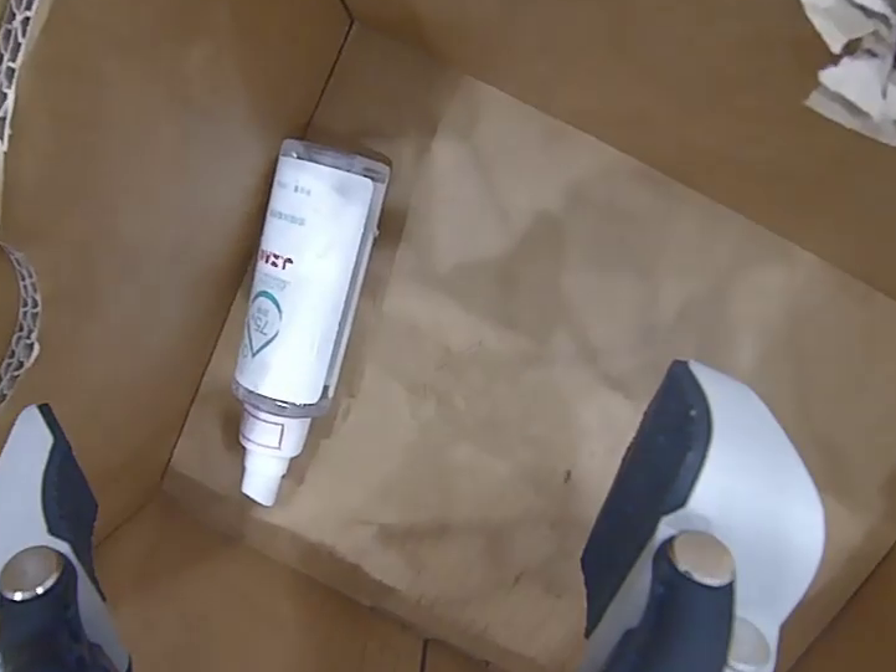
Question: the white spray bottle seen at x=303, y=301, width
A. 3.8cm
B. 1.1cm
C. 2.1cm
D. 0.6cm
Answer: A

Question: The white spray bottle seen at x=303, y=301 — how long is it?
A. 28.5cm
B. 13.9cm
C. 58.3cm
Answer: B

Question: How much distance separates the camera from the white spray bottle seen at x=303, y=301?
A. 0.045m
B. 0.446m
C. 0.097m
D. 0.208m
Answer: D

